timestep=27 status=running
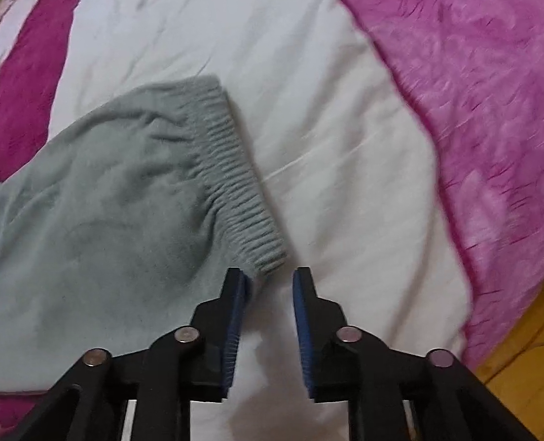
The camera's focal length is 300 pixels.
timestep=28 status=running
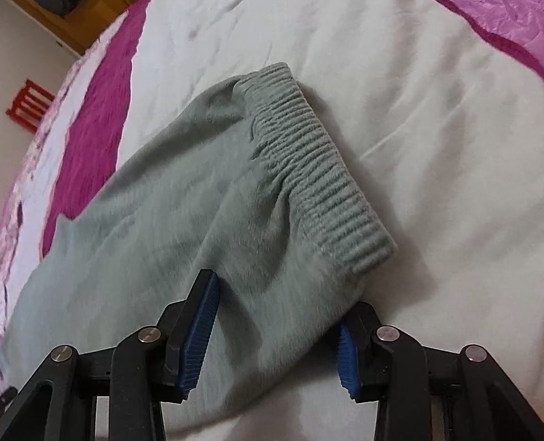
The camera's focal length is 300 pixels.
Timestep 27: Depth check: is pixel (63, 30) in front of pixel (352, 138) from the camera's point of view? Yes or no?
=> No
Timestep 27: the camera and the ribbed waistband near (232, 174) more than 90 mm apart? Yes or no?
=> Yes
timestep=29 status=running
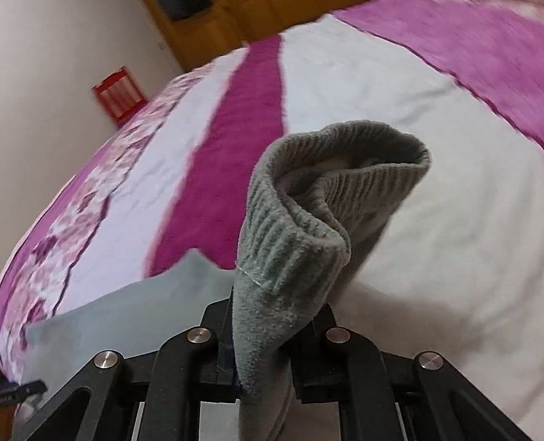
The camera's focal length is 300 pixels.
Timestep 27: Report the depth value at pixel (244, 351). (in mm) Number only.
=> 135
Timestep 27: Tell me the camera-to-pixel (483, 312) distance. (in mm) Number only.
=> 126
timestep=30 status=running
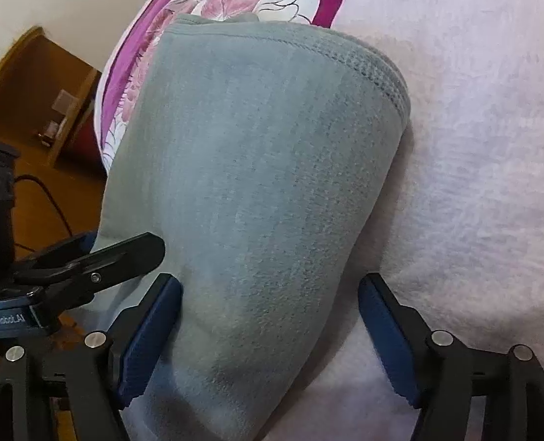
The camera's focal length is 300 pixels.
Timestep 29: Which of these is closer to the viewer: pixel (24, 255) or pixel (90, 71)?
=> pixel (24, 255)
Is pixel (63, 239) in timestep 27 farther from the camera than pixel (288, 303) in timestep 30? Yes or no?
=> Yes
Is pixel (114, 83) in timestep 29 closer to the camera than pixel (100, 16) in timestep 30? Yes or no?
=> No
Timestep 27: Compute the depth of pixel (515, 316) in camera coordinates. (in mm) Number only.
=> 122
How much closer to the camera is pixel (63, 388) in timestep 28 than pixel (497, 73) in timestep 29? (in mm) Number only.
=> 267
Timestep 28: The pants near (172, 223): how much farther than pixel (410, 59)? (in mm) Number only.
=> 38
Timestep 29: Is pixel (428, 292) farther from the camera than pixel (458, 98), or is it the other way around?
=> pixel (458, 98)
